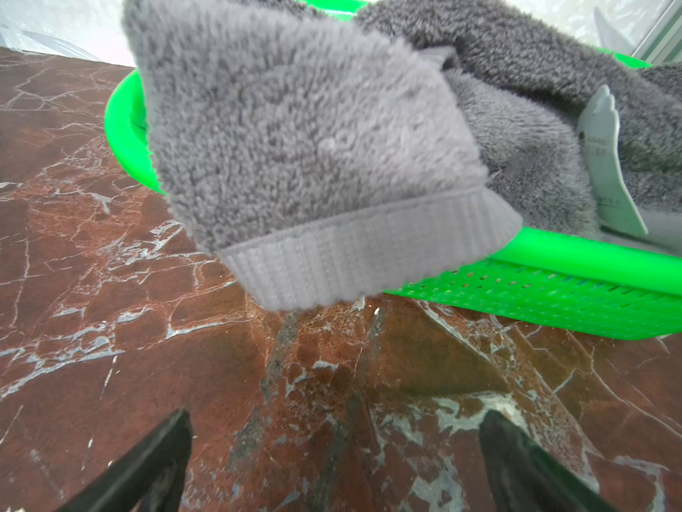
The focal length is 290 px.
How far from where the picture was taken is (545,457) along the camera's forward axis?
2.83 inches

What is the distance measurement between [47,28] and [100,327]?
1.452 ft

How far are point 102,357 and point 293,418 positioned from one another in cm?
11.0

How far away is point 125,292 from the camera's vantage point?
179mm

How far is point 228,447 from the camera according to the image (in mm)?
139

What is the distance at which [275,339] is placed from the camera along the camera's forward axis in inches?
6.85

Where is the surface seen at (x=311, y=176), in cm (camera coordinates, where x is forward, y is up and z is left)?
(7.2, 1.9, 0.8)

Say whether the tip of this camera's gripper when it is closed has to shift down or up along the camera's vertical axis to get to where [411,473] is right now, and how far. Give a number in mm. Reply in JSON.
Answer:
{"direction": "down", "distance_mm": 49}

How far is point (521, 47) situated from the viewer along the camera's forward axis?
13.5 centimetres

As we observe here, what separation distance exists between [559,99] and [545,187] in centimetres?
4.0

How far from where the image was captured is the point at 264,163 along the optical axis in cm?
7.2

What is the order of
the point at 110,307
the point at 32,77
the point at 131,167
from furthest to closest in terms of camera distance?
1. the point at 32,77
2. the point at 110,307
3. the point at 131,167

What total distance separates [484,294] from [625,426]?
11.2 centimetres

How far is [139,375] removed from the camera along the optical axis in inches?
5.98

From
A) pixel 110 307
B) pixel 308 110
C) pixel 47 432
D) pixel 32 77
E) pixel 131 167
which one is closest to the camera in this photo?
pixel 308 110

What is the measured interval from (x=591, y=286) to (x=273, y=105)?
15.5 cm

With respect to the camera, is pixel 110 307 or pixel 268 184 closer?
pixel 268 184

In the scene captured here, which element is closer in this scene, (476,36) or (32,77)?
(476,36)

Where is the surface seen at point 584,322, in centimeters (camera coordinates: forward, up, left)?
(17.8, -3.8, -14.6)

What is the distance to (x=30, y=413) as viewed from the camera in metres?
0.136

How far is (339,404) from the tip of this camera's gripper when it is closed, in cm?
6.8

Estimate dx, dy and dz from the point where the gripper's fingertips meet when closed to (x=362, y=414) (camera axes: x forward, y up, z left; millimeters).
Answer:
(62, -29, -16)

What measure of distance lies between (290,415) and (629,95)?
0.725ft

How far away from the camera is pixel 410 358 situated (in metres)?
0.178

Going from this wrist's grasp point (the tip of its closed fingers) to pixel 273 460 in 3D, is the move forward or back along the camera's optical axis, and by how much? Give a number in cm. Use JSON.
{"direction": "forward", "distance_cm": 4.4}

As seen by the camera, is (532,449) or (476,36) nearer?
(532,449)

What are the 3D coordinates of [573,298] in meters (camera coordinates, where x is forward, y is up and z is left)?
(0.150, -0.020, -0.118)
